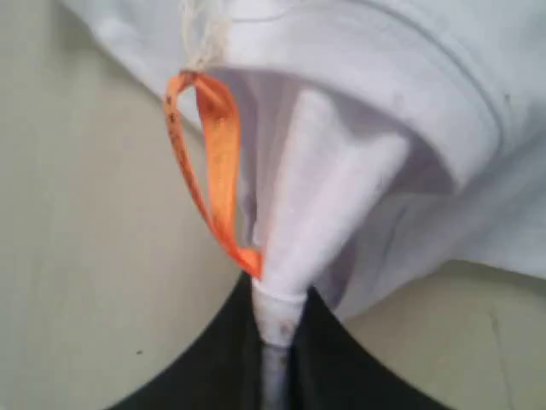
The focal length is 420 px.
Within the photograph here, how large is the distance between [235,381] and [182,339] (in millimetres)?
242

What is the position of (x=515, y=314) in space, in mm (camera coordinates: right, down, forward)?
(114, 60, 197)

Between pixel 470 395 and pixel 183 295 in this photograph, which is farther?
pixel 183 295

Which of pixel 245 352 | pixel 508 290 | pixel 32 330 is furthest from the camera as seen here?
pixel 32 330

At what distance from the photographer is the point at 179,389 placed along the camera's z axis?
63 millimetres

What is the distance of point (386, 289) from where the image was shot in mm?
210

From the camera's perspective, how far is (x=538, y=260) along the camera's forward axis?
0.605 feet

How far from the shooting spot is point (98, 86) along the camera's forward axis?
0.277m

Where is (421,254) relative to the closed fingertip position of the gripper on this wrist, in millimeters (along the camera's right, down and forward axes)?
(69, 0, 78)

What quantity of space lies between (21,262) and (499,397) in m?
0.341

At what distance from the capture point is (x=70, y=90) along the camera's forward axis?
0.942 ft

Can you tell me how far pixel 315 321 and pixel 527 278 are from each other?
15.1 centimetres

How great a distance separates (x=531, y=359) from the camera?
19.9 centimetres

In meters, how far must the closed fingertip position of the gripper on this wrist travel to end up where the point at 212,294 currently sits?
0.166

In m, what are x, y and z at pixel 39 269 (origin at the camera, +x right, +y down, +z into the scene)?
(-0.181, 0.065, 0.332)

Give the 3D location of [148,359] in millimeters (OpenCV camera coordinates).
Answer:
(-89, 125, 307)

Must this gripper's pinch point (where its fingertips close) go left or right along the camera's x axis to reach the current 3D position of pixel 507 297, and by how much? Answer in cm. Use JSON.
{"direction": "right", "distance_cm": 10.8}

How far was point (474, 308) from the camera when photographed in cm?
20.4

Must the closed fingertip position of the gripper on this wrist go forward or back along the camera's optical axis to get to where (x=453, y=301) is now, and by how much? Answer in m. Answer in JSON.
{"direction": "forward", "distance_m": 0.087}

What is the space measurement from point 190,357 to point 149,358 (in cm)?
26.3

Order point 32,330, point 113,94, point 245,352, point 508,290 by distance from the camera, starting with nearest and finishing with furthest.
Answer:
point 245,352 → point 508,290 → point 113,94 → point 32,330

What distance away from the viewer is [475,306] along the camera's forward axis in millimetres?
203

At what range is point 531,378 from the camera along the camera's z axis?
0.201m

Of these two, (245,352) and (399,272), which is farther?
(399,272)

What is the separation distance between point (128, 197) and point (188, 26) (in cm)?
12.3

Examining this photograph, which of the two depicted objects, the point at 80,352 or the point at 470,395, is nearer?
the point at 470,395
